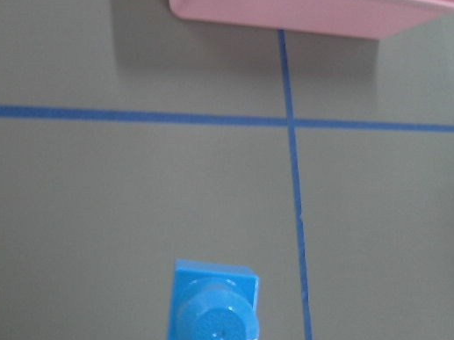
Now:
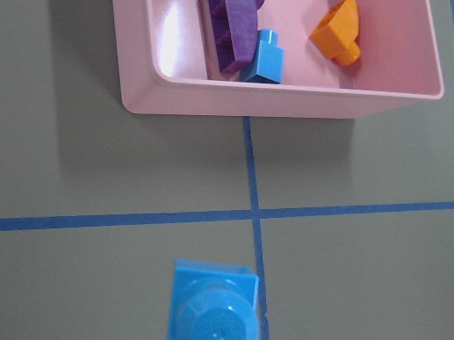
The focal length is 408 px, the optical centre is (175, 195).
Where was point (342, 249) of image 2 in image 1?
[369, 162]
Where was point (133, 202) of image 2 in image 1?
[181, 103]
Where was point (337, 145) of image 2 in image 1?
[364, 64]
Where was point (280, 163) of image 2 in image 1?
[312, 77]
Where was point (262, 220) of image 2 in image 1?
[296, 129]
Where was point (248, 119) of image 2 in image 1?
[282, 32]
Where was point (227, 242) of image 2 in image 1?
[266, 146]
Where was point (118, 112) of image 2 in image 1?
[166, 17]
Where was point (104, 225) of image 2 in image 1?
[156, 122]
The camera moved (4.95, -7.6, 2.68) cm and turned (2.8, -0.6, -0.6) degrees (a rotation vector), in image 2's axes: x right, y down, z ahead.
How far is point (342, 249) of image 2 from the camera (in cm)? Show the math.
Same point in image 1: (369, 162)
Lens distortion: small
Without the rotation = (369, 162) rotated by (-2.8, 0.6, 0.6) degrees = (374, 184)
Shift in y = 184 − 249 = -65 px
Pixels from centre = 184 − 195 = -11 px
Depth = (focal length × move down − pixels from centre × move ahead) ÷ shift = (408 × (-7.6) − (-11) × 2.68) ÷ (-65) = (-3100.8 − (-29.48)) ÷ (-65) = -3071.32 ÷ (-65) = 47.3 cm
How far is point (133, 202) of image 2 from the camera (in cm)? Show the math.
Same point in image 1: (181, 103)
Lens distortion: small
Without the rotation = (181, 103) rotated by (-2.8, 0.6, 0.6) degrees = (186, 124)
Shift in y = 124 − 202 = -78 px
Pixels from centre = 124 − 195 = -71 px
Depth = (focal length × move down − pixels from centre × move ahead) ÷ shift = (408 × (-7.6) − (-71) × 2.68) ÷ (-78) = (-3100.8 − (-190.28)) ÷ (-78) = -2910.52 ÷ (-78) = 37.3 cm
